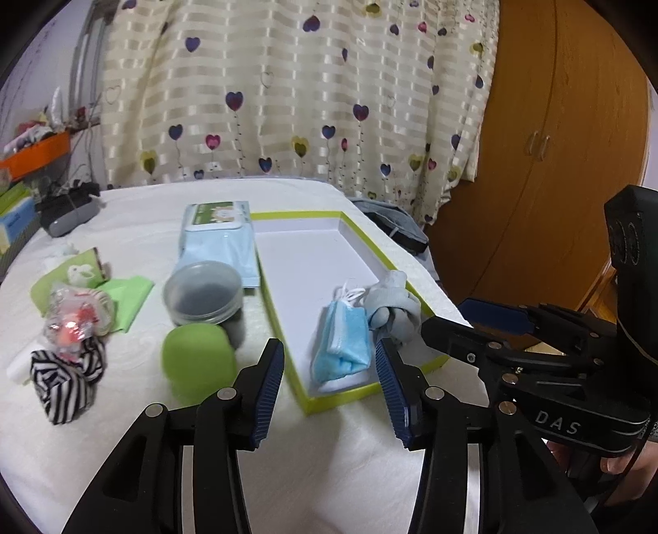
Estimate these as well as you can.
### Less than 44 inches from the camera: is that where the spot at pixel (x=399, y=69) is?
Yes

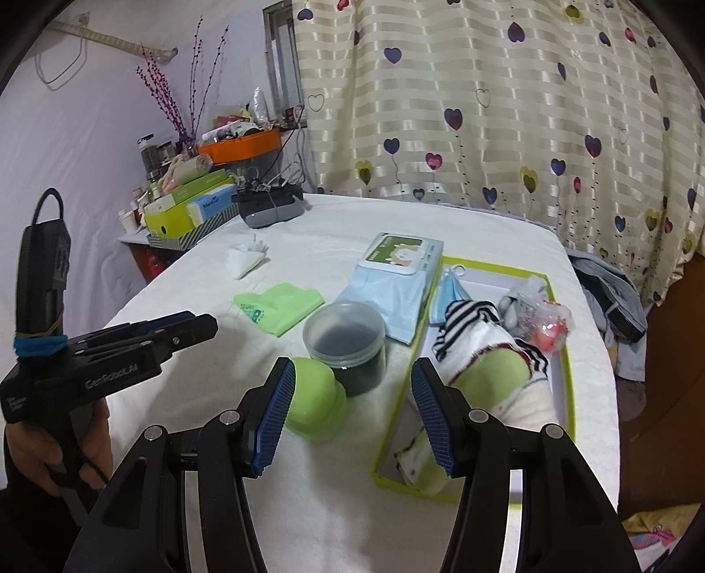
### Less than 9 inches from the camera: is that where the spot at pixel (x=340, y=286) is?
No

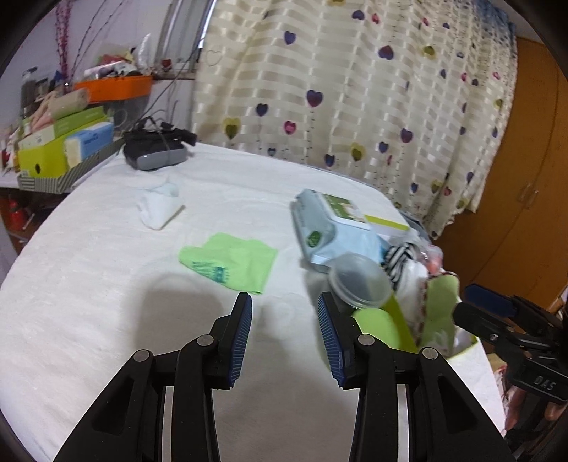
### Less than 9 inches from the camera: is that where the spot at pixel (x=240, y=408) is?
Yes

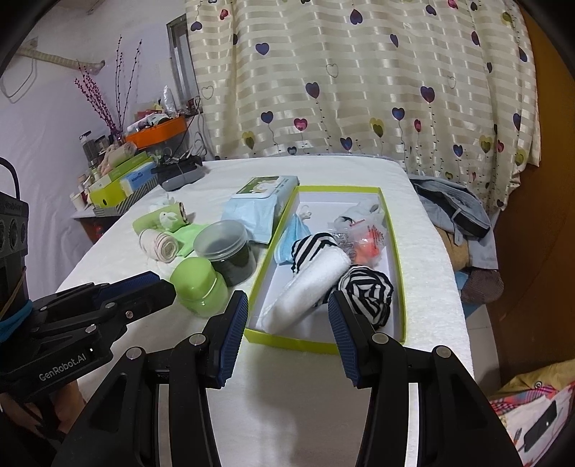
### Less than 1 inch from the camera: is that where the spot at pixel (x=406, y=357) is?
No

